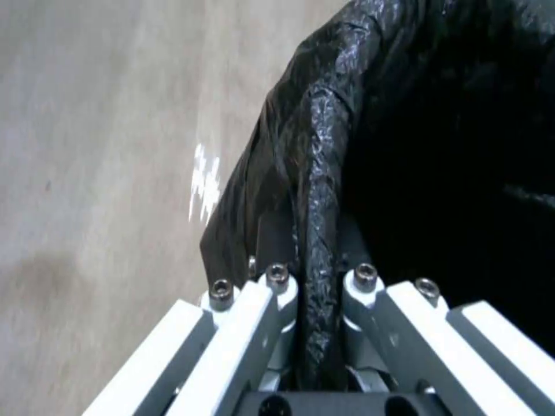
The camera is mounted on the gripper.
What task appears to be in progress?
Handling a bin liner
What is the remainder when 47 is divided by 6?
The remainder is 5.
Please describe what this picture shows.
A two-fingered gripper with white and grey links is positioned around the rim of an open bin lined with black plastic, above a pale, smooth floor.
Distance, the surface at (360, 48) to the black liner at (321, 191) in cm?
about 5.2 cm
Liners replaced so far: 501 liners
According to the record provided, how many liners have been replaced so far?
501 liners
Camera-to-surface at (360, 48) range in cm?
about 11.5 cm
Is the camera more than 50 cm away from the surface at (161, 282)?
no
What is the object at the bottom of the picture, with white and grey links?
A robotic gripper
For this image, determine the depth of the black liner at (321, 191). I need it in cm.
about 9.7 cm
